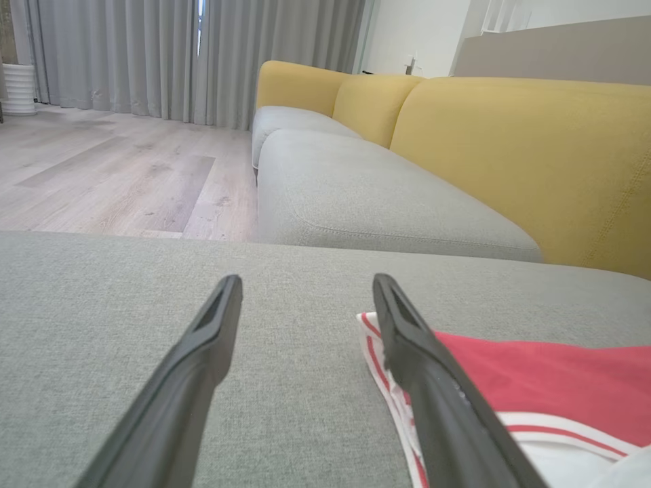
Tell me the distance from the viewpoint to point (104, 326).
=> 8.3 in
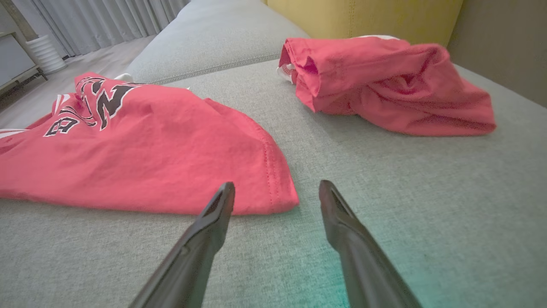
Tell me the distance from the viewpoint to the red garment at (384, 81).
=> 5.9 in
